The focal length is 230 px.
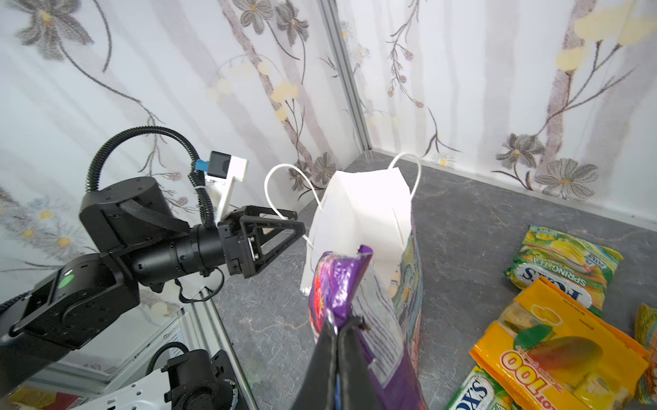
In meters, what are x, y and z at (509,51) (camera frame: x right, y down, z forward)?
(0.341, -0.271, 0.461)

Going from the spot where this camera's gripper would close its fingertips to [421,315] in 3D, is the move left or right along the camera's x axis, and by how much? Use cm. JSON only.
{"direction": "right", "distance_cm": 16.2}

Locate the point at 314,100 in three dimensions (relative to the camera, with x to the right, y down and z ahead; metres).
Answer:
(-0.073, -0.293, 0.751)

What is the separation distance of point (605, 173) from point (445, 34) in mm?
422

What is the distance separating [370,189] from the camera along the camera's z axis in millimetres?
404

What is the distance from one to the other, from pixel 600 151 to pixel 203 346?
0.947 metres

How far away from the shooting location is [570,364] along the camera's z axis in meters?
0.307

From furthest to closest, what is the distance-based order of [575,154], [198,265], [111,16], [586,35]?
[575,154] → [111,16] → [586,35] → [198,265]

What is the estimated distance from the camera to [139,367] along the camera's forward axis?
589 mm

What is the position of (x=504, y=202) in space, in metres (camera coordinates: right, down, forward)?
(0.405, 0.012, 0.563)

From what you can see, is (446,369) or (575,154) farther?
(575,154)

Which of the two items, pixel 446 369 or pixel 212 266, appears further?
pixel 446 369

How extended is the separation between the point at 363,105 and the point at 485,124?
1.315 feet

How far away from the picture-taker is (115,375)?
596mm

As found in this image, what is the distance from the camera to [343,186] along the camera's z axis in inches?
16.31

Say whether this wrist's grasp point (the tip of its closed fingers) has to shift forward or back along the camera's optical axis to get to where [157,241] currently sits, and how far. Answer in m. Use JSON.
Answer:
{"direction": "forward", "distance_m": 0.180}

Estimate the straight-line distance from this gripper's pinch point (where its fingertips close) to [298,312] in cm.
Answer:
50.5

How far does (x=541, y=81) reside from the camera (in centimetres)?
45.3

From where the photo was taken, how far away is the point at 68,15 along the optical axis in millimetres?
394

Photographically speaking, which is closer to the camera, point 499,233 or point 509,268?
point 509,268

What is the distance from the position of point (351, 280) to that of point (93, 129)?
62.6 cm

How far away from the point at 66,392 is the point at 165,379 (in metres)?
0.405

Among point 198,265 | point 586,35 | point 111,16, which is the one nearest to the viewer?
point 198,265

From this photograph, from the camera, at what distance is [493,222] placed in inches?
21.13

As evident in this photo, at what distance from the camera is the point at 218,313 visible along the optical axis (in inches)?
24.40

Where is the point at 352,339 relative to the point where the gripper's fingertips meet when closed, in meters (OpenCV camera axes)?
(0.006, -0.006, -0.017)

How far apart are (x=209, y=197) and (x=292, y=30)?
0.539m
